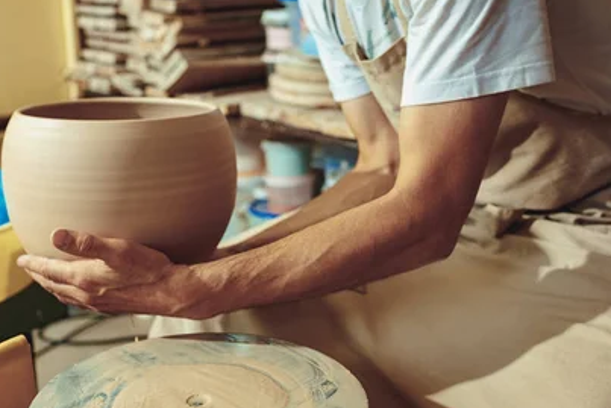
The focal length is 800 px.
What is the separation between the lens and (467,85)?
1.08 metres

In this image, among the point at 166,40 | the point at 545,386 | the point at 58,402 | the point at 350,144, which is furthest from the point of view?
the point at 166,40

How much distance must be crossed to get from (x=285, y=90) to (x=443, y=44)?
1178 mm

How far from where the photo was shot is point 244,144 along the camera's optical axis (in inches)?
103

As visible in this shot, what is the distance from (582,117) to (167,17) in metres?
1.52

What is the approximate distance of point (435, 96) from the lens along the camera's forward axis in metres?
1.09

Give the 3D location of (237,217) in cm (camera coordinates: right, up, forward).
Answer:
(-21, -4, 246)

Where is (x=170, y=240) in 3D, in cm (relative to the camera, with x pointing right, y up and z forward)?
(-18, -5, 107)

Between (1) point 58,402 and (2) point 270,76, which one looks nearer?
(1) point 58,402

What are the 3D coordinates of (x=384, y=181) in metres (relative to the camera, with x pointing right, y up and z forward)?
(0.15, 0.04, 1.55)

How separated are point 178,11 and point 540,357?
1749 millimetres

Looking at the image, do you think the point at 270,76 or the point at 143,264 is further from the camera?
the point at 270,76

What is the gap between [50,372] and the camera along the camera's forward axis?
88.1 inches

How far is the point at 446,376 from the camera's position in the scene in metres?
1.12

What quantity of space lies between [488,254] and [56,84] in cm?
217

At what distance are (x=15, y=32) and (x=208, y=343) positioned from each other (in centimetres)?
221

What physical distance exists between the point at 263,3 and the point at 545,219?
1532 millimetres

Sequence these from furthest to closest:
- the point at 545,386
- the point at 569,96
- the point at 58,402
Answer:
the point at 569,96 → the point at 545,386 → the point at 58,402

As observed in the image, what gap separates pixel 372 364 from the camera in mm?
1186

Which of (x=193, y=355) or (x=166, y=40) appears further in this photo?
(x=166, y=40)

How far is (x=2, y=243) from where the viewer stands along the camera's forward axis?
1.39 metres

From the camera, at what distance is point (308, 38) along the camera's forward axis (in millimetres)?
2180

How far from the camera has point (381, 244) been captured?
109 cm
